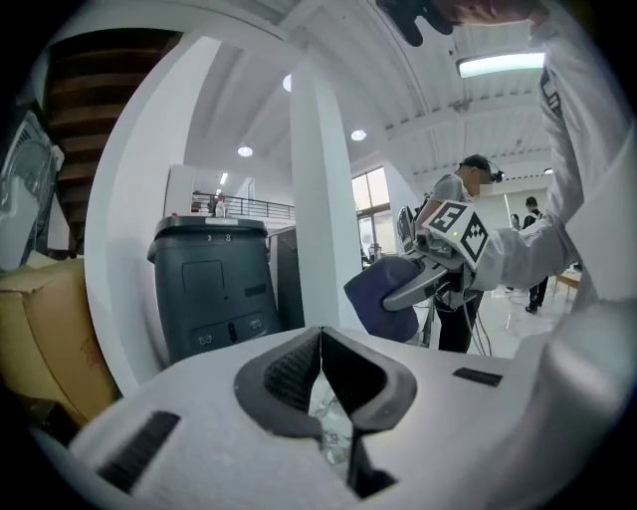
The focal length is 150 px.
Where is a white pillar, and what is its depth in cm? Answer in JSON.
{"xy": [323, 199], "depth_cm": 59.2}
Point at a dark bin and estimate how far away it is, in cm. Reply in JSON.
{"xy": [210, 283], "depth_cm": 50.8}
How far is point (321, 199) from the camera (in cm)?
60.0
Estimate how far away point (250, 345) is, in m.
0.075
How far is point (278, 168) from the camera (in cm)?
442.9
